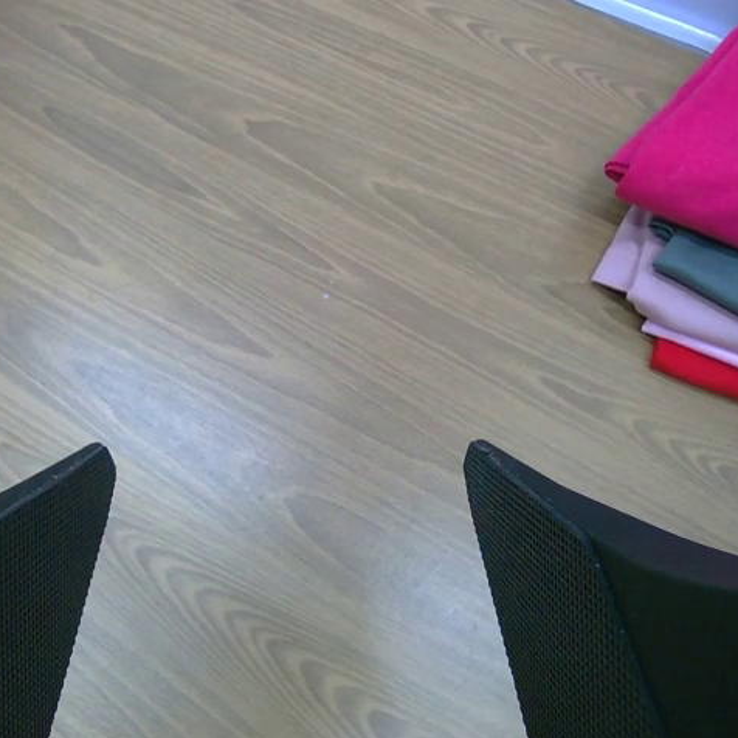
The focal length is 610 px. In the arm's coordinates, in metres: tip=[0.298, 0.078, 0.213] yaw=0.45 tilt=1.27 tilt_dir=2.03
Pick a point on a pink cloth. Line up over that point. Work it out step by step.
Pink cloth: pixel (713, 163)
Going straight down, the gripper lands at: (310, 553)
Error right in the image ≈ 0.223 m
Error up in the image ≈ 0.188 m
Image right, in the arm's axes = (cos(yaw), sin(yaw)) = (cos(0.45), sin(0.45)) = (0.900, 0.435)
Image up, in the arm's axes = (-sin(yaw), cos(yaw)) = (-0.435, 0.900)
Move = error right * image right + error up * image up = 0.223 * (0.900, 0.435) + 0.188 * (-0.435, 0.900) = (0.119, 0.266) m
New position = tip + move = (0.298, 0.078) + (0.119, 0.266) = (0.417, 0.344) m
Distance to move = sqrt(0.119^2 + 0.266^2) = 0.291 m
Already lined up (within 0.02 m)? 0.291 >= 0.02, so no
